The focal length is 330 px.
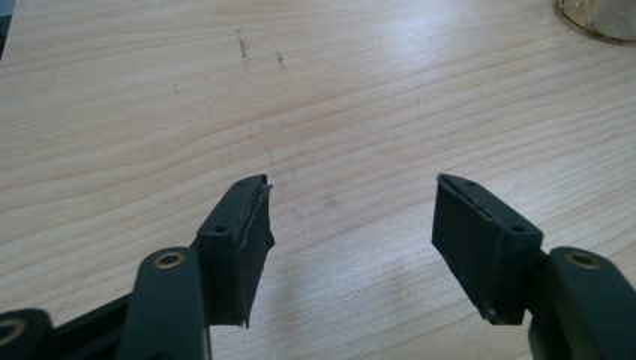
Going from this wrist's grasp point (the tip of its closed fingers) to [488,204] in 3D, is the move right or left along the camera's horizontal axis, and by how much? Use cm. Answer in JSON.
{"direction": "right", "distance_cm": 3.2}

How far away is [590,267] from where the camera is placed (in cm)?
6.3

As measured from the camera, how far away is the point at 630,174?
0.150 m

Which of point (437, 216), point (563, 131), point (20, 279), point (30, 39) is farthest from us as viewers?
point (30, 39)

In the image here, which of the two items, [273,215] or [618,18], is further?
[618,18]

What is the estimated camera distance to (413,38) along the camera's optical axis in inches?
8.05

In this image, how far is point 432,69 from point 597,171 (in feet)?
0.316

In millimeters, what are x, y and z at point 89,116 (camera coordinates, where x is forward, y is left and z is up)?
(183, 130, 36)

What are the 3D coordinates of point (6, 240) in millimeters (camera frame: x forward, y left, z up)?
(146, 141, -27)

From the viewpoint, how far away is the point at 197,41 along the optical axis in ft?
0.694

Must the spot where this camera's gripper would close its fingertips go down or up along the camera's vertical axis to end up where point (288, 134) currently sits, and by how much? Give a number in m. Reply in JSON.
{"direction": "up", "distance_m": 0.031}

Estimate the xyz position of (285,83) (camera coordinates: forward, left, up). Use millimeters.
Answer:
(189, 19, 56)

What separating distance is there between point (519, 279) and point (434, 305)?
0.059m

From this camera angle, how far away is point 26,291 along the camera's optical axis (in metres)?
0.134

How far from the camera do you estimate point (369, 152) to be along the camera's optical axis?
0.162 meters

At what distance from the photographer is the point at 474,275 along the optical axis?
81 millimetres

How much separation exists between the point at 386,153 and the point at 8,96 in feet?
0.735

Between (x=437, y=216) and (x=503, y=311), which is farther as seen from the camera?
(x=437, y=216)

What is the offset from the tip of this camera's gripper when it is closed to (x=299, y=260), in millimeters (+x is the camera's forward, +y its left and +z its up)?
(22, 18, -26)

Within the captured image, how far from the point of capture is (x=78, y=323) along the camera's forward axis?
0.198 feet

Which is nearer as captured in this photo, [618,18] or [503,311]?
[503,311]

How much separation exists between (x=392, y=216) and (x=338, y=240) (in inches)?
1.04

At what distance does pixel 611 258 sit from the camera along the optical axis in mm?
131

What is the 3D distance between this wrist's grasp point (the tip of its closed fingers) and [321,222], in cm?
3.3

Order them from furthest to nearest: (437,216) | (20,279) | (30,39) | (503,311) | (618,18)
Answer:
(30,39) → (618,18) → (20,279) → (437,216) → (503,311)

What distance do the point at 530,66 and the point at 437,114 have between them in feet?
0.230

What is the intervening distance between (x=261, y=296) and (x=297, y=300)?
1.5 cm
